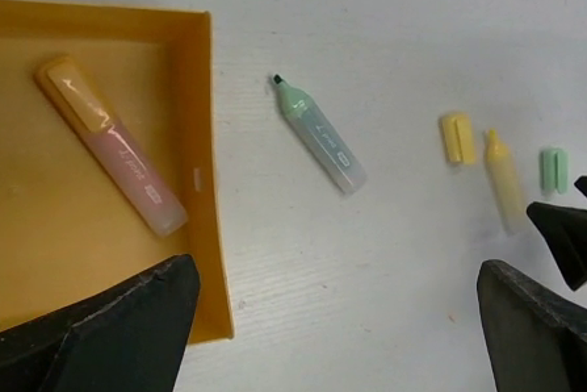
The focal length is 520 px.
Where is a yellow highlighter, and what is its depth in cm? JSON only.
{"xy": [502, 172], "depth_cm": 48.4}
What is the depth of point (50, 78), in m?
0.28
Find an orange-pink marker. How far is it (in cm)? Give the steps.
Pixel: (62, 80)
Opposite edges: (48, 63), (177, 228)
Apparent span = √((177 - 48)² + (228 - 63)²) = 209 px
Physical span ≈ 11.5 cm
Distance = focal length × physical span / apparent span = 520 × 11.5 / 209 = 28.6 cm
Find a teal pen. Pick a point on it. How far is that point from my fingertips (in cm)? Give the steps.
Where the fingertips would meet: at (335, 269), depth ≈ 14.9 cm
Teal pen: at (301, 111), depth ≈ 36.5 cm
Forward = object depth - fingertip depth = 36.5 - 14.9 = 21.6 cm
Right of the fingertips ≈ -3.2 cm
Down from the fingertips ≈ -8.8 cm
Distance = √(forward² + right² + down²) = √(21.6² + (-3.2)² + (-8.8)²) = 23.5 cm
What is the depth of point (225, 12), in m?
0.34
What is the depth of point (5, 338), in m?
0.09
